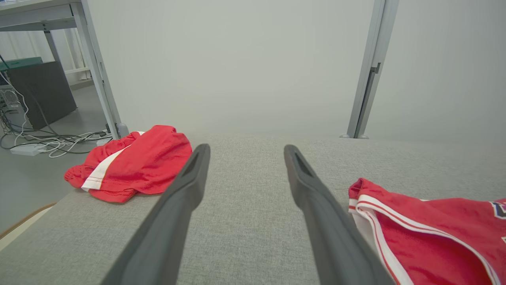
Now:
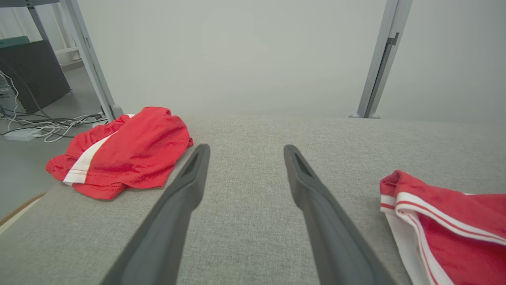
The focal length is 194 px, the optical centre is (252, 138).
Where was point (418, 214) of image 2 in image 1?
[375, 212]
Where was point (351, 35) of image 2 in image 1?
[337, 65]
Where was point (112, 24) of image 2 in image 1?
[125, 51]
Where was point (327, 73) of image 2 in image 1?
[318, 97]
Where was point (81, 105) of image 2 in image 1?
[85, 123]
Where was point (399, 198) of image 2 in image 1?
[360, 199]
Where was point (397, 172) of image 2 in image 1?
[360, 179]
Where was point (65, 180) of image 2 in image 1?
[82, 186]
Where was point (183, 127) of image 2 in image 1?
[187, 143]
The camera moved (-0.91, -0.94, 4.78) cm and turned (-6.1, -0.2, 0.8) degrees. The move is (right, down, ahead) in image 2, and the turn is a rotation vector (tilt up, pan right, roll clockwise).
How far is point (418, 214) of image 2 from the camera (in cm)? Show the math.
Match in image 1: (375, 212)
Lens distortion: too large to triangulate
Depth by eye ≈ 15.6 cm
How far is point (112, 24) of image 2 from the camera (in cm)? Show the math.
Match in image 1: (125, 51)
Lens distortion: small
With the camera's turn undone = (125, 51) rotated by (6.1, 0.2, -0.8) degrees = (118, 27)
Disparity in x = 118 - 112 = 6 px, too small to triangulate
Depth by eye ≈ 62.8 cm
